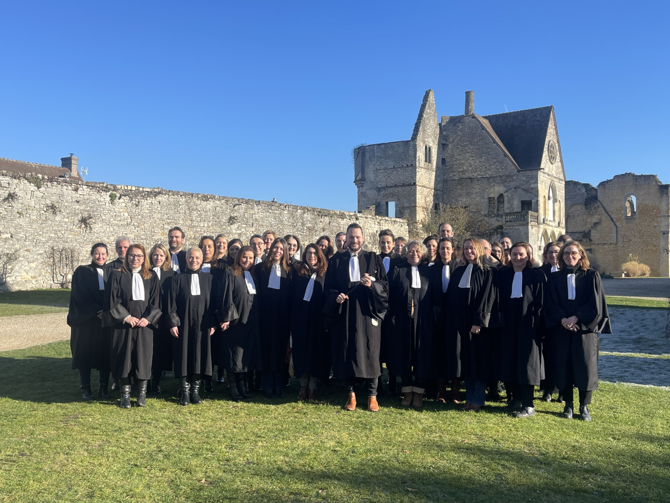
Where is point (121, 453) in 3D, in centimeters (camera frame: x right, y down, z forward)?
(-186, 175, 480)

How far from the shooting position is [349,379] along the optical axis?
6594 mm

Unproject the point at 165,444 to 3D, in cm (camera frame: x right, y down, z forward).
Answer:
(-155, 177, 505)

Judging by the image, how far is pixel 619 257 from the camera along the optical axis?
45.5m

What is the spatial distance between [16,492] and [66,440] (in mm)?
1176

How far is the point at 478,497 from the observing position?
3.97 metres

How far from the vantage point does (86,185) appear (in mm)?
20141

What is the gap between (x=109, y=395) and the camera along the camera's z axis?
7109mm

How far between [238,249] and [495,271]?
3809 millimetres

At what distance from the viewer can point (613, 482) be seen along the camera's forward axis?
4266mm

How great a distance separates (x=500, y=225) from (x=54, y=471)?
118 feet

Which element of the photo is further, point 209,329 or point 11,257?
point 11,257

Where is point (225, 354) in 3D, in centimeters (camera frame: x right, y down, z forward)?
(-137, 129, 689)

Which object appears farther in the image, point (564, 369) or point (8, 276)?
point (8, 276)

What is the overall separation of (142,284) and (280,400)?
2.22m

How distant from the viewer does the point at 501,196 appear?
1517 inches

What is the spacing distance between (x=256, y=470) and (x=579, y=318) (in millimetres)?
3788

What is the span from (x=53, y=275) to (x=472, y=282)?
56.9ft

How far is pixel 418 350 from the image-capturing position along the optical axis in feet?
21.7

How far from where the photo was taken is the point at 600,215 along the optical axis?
1813 inches
